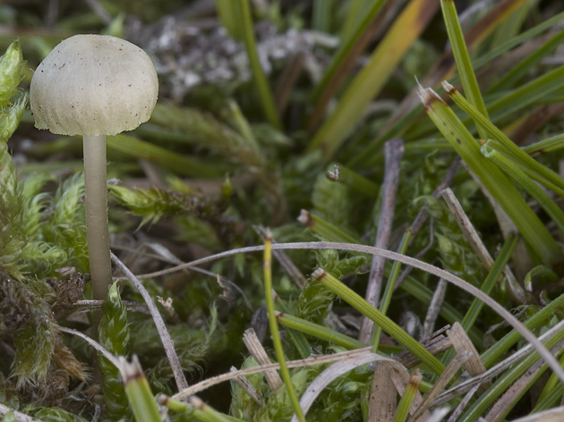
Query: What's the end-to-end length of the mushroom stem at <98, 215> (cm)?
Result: 1.6
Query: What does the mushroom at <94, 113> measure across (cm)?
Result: 1.1
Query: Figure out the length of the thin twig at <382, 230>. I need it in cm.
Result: 2.3
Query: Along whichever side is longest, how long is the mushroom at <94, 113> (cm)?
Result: 2.4
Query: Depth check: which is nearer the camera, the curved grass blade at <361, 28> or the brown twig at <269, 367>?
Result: brown twig
